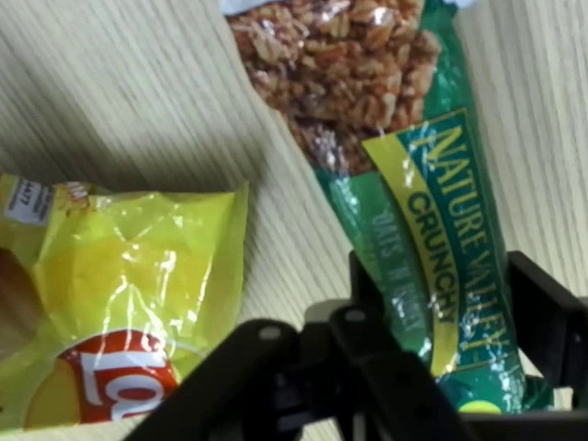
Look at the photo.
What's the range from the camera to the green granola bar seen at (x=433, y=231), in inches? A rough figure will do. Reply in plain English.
The camera is separated from the green granola bar seen at (x=433, y=231) by 5 in.
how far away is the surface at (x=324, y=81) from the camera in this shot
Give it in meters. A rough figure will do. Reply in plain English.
The z-distance from the camera to the surface at (x=324, y=81) is 0.12 m.
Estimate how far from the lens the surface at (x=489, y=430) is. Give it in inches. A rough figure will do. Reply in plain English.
Relative to the camera, the surface at (x=489, y=430) sits at a depth of 3 in.
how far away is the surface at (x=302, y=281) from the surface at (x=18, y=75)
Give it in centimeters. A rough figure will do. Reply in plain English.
Measured in 3D, the distance from the surface at (x=18, y=75) to the surface at (x=302, y=281) is 12 cm.
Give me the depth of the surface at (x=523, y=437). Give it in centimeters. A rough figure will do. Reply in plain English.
The range from the camera to the surface at (x=523, y=437) is 9 cm.
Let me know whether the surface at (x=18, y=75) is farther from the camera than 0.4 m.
no
